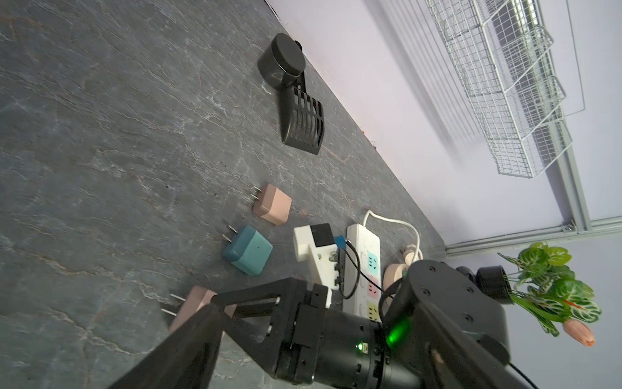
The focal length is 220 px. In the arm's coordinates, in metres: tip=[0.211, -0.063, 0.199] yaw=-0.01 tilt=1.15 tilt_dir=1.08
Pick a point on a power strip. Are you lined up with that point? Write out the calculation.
Power strip: pixel (361, 304)
Spot straight below the gripper: (175, 313)
Offset right in the image ≈ 0.261 m
Offset up in the image ≈ 0.010 m
Image right, in the arm's axes = (cos(yaw), sin(yaw)) = (cos(-0.01), sin(-0.01)) = (1.000, -0.010)
Image up, in the arm's axes = (-sin(yaw), cos(yaw)) = (0.010, 1.000)
Move = offset right * image right + offset up * image up = 0.261 * (1.000, -0.010) + 0.010 * (0.010, 1.000) = (0.261, 0.007) m
Target = tip + move = (0.211, -0.063) + (0.261, 0.007) = (0.472, -0.056) m
Distance to move = sqrt(0.261^2 + 0.007^2) = 0.261 m
Lined up (within 0.02 m)? 0.261 >= 0.02, so no
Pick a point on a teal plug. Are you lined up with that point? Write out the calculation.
Teal plug: pixel (247, 252)
Spot straight below the gripper: (175, 313)
Offset right in the image ≈ 0.050 m
Offset up in the image ≈ 0.058 m
Image right, in the arm's axes = (cos(yaw), sin(yaw)) = (cos(-0.01), sin(-0.01)) = (1.000, -0.010)
Image up, in the arm's axes = (-sin(yaw), cos(yaw)) = (0.010, 1.000)
Move = offset right * image right + offset up * image up = 0.050 * (1.000, -0.010) + 0.058 * (0.010, 1.000) = (0.051, 0.058) m
Target = tip + move = (0.211, -0.063) + (0.051, 0.058) = (0.262, -0.005) m
Distance to move = sqrt(0.051^2 + 0.058^2) = 0.077 m
Lined up (within 0.02 m)? 0.077 >= 0.02, so no
